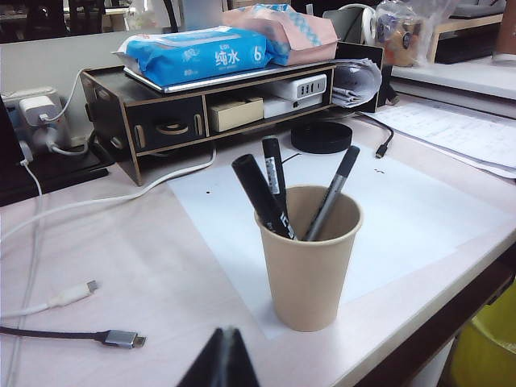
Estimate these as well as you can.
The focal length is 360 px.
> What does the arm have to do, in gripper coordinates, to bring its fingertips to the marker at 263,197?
Right by 0.7 centimetres / down by 3.5 centimetres / forward by 13.8 centimetres.
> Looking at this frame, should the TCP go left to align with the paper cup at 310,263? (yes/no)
No.
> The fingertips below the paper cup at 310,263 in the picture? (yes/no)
Yes.
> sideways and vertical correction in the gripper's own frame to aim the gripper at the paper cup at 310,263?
Right by 3.7 centimetres / down by 7.3 centimetres.
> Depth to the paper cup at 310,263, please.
Approximately 23.4 centimetres.
